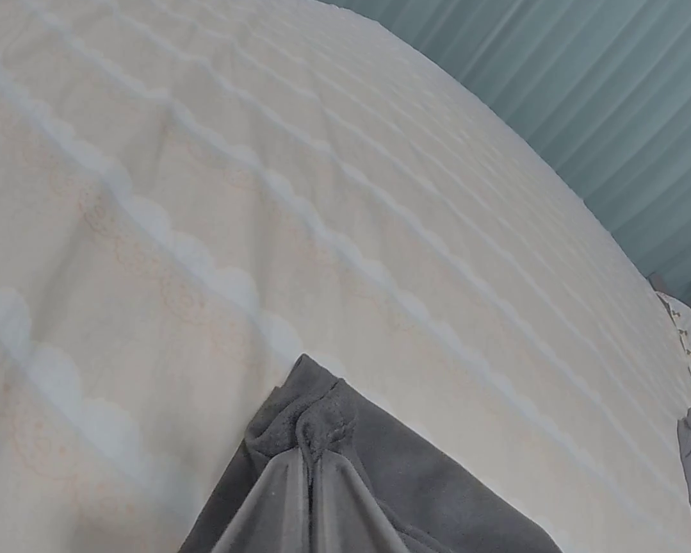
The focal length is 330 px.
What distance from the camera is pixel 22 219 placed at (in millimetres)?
101

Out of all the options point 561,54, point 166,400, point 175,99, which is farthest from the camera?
point 561,54

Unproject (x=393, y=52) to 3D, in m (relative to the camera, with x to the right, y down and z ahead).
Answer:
(0.122, -0.520, 0.695)

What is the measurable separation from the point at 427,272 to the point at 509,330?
88 millimetres

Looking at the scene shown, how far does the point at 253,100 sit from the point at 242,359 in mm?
220

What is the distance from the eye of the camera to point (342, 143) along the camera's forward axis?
27.8cm

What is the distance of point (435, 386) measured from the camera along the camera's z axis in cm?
17.8

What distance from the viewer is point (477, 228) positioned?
32.2cm

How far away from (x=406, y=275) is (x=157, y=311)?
0.152 metres

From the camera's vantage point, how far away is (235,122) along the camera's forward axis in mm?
217

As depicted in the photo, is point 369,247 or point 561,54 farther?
point 561,54

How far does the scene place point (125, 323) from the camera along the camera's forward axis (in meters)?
0.110

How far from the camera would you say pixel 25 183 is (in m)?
0.110

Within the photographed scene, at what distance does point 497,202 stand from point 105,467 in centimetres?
45.3

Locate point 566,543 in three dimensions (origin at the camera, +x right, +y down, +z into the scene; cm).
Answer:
(15.3, 17.4, 16.2)

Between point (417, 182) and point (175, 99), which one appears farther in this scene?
point (417, 182)

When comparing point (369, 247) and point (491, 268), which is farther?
point (491, 268)

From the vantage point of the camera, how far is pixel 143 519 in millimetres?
78

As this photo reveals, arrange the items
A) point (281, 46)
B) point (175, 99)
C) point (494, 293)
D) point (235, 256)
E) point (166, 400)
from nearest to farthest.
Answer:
1. point (166, 400)
2. point (235, 256)
3. point (175, 99)
4. point (494, 293)
5. point (281, 46)

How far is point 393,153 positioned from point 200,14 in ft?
0.979

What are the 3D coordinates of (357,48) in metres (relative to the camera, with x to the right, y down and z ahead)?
(0.030, -0.421, 0.549)

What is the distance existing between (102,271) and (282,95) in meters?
0.236

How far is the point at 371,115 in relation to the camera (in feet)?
1.159
